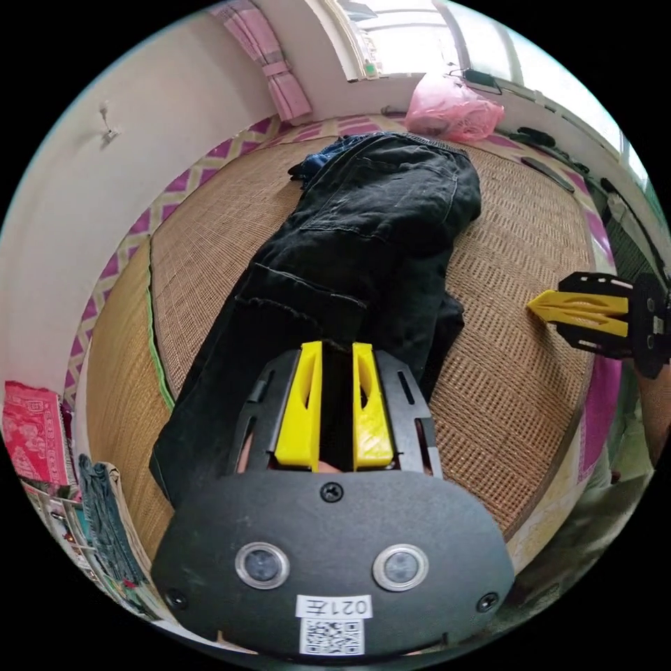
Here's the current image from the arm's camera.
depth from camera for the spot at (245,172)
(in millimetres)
Roughly 873 mm from the viewpoint.
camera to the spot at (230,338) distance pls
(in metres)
I'd estimate 0.295 m.
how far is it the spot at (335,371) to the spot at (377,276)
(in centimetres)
I'd say 14.1 cm.
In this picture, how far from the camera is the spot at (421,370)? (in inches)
8.3 in.
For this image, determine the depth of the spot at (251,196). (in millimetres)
Somewhere near 624 mm.
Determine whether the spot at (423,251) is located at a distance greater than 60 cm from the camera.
nope
